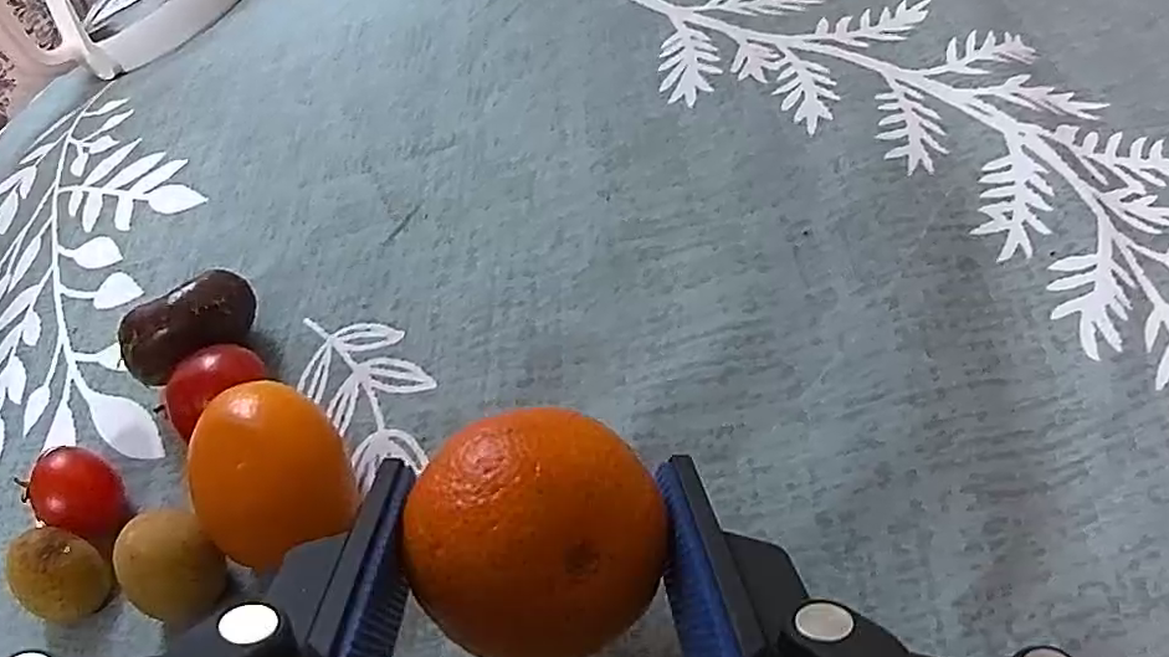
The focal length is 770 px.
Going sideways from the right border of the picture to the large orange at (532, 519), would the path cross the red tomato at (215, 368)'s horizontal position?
no
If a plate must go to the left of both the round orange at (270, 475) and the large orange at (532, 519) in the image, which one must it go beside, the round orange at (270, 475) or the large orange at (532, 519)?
the round orange
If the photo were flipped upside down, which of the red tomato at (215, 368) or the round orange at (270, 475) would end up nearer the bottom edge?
the red tomato
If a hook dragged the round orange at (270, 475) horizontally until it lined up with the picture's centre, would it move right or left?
right
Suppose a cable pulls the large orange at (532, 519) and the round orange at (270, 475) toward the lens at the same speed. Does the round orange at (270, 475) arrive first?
no
